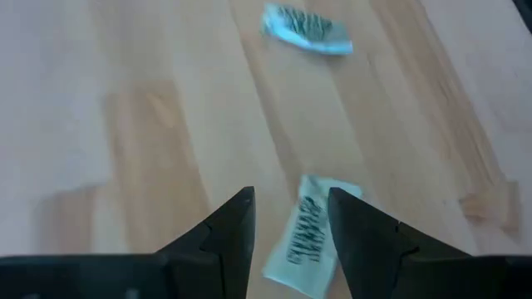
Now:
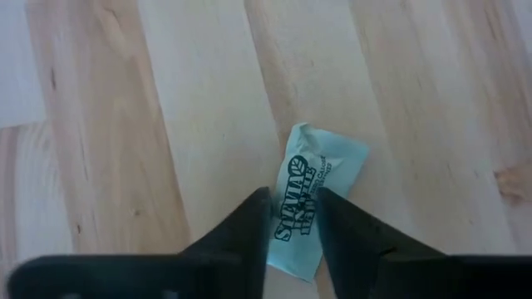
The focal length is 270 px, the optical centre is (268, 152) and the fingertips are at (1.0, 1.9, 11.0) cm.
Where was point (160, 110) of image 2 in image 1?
[196, 166]
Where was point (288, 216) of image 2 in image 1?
[298, 243]
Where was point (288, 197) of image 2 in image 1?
[299, 228]
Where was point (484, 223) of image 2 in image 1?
[455, 239]
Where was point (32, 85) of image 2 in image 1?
[103, 154]
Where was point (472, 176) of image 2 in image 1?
[441, 204]
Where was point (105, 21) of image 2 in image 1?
[155, 103]
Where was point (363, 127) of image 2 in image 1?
[354, 176]
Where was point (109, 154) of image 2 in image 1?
[159, 203]
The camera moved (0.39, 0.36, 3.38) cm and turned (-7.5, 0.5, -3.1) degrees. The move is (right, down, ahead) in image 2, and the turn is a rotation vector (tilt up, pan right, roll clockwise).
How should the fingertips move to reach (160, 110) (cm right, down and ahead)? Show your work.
In image 1: (196, 166)
Lens distortion: small
With the camera's turn undone = (196, 166) rotated by (7.5, -0.5, 3.1) degrees = (194, 127)
Disparity in x = 194 - 160 = 34 px
Pixels from centre = 194 - 268 = -74 px
Depth = (focal length * move right - pixels from centre * move ahead) / disparity = (270 * 0.39 - (-74) * 3.38) / 34 = (105.3 - (-250.12)) / 34 = 355.42 / 34 = 10.5 cm
Right of the camera = (x - centre x) * depth / focal length = (160 - 268) * 10.5 / 270 = -4.2 cm
Down from the camera = (y - centre y) * depth / focal length = (110 - 152) * 10.5 / 270 = -1.6 cm
From the fingertips = (right, down, depth) - fingertips = (-4.2, -1.6, 10.5) - (1.0, 1.9, 11.0) = (-5.2, -3.5, -0.5) cm
Between the fingers? no
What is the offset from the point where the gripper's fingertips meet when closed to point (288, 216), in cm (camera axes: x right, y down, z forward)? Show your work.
In image 1: (298, 243)
Lens distortion: small, but there's too little parallax to triangulate reliably
Estimated depth: about 9.9 cm
Right of the camera = (x - centre x) * depth / focal length = (288 - 268) * 9.9 / 270 = 0.7 cm
Down from the camera = (y - centre y) * depth / focal length = (216 - 152) * 9.9 / 270 = 2.3 cm
From the fingertips = (right, down, depth) - fingertips = (0.7, 2.3, 9.9) - (1.0, 1.9, 11.0) = (-0.3, 0.4, -1.1) cm
Between the fingers? yes
